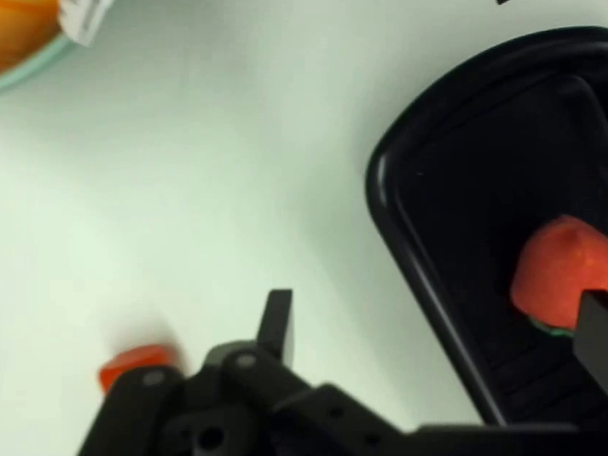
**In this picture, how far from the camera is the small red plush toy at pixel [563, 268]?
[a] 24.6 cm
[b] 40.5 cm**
[a] 24.6 cm

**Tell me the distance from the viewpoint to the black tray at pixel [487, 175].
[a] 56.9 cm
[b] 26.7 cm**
[b] 26.7 cm

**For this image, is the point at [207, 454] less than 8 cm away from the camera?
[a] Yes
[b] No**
[b] No

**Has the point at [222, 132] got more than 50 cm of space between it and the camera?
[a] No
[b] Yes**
[a] No

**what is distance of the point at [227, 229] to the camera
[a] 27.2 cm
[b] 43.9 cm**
[a] 27.2 cm

